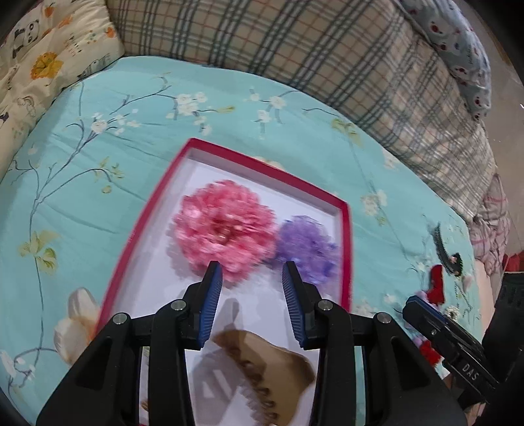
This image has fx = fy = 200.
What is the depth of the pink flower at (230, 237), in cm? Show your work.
Actual size: about 7.9 cm
Edge pixels: (192, 193), (254, 266)
Size in pixels = sqrt((254 - 192)^2 + (266 - 193)^2) = 96 px
Distance = focal length * actual size / size in pixels = 200 * 7.9 / 96 = 16.5 cm
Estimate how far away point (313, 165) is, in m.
0.274
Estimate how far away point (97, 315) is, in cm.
11.7
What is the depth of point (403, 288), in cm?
25.3
